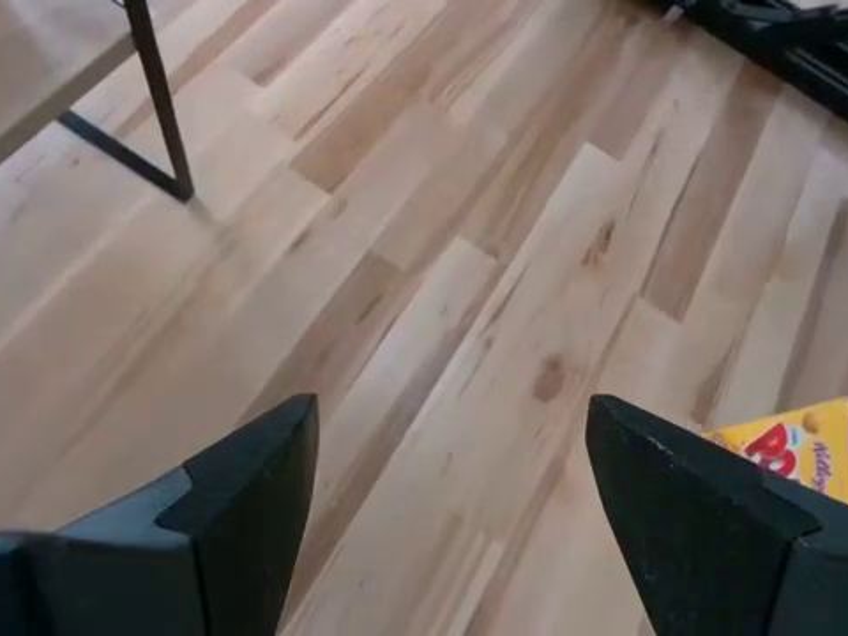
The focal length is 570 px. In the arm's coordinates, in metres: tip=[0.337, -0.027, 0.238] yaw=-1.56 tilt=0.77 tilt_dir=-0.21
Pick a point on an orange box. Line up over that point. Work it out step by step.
Orange box: pixel (838, 444)
Where the gripper would land: (339, 519)
Gap right in the image ≈ 0.236 m
Gap up in the image ≈ 0.029 m
Image right, in the arm's axes = (cos(yaw), sin(yaw)) = (cos(-1.56), sin(-1.56)) = (0.011, -1.000)
Image up, in the arm's axes = (-sin(yaw), cos(yaw)) = (1.000, 0.011)
Move = gap right × image right + gap up × image up = 0.236 × (0.011, -1.000) + 0.029 × (1.000, 0.011) = (0.032, -0.236) m
Target = tip + move = (0.337, -0.027) + (0.032, -0.236) = (0.369, -0.263) m
Distance to move = √(0.032² + (-0.236)²) = 0.238 m
Lined up before the move (within 0.02 m)? 0.238 ≥ 0.02, so no
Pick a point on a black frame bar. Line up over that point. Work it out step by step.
Black frame bar: pixel (175, 184)
Where the gripper would land: (339, 519)
Gap right in the image ≈ -0.121 m
Gap up in the image ≈ 0.210 m
Image right, in the arm's axes = (cos(yaw), sin(yaw)) = (cos(-1.56), sin(-1.56)) = (0.011, -1.000)
Image up, in the arm's axes = (-sin(yaw), cos(yaw)) = (1.000, 0.011)
Move = gap right × image right + gap up × image up = -0.121 × (0.011, -1.000) + 0.210 × (1.000, 0.011) = (0.209, 0.123) m
Target = tip + move = (0.337, -0.027) + (0.209, 0.123) = (0.546, 0.096) m
Distance to move = √(0.209² + 0.123²) = 0.243 m
Lined up before the move (within 0.02 m)? 0.243 ≥ 0.02, so no
